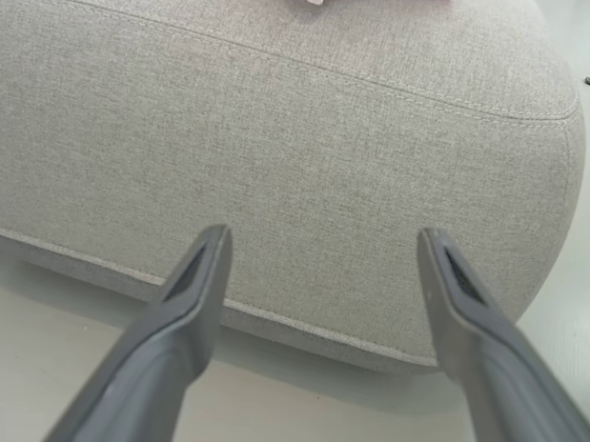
distance from camera to the seat near 234,98? I need it in meters. Round it. Answer in JSON.
Answer:
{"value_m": 0.30}
distance from camera to the point at 402,276? I need it in meters. Round it. Answer in JSON.
Answer:
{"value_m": 0.33}
distance from camera to the point at 220,132? I need it in meters. Round it. Answer in JSON.
Answer:
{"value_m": 0.31}
distance from camera to the point at 238,338? I need it in meters. Round it. Answer in JSON.
Answer:
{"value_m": 0.51}
